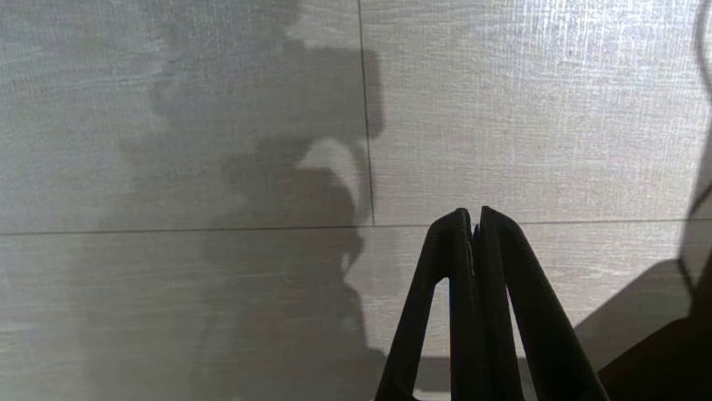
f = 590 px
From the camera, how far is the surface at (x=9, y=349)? Close to 0.540 m.
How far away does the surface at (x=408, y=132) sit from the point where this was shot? It's 0.426 m away.
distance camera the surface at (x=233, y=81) Somewhere near 0.431 m.
